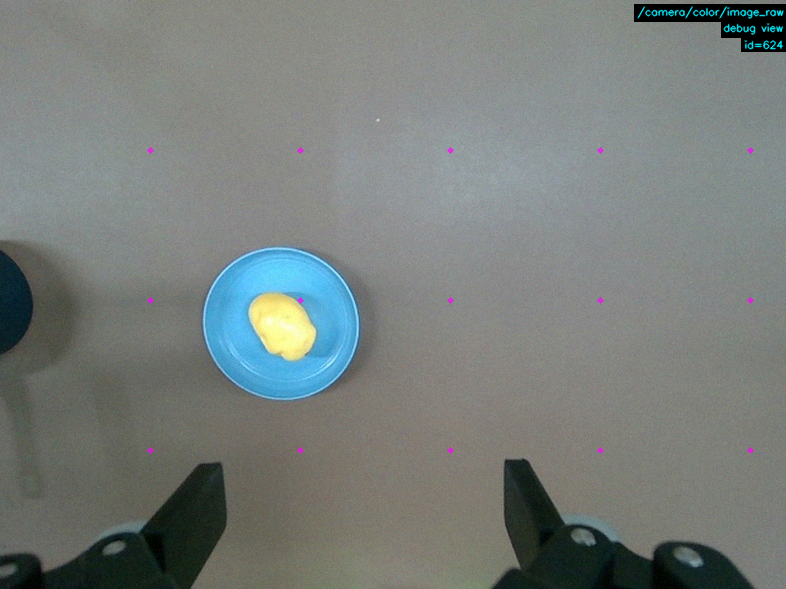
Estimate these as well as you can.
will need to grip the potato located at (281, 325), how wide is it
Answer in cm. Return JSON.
{"estimate_cm": 6.3}
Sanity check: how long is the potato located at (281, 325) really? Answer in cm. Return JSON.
{"estimate_cm": 9.2}
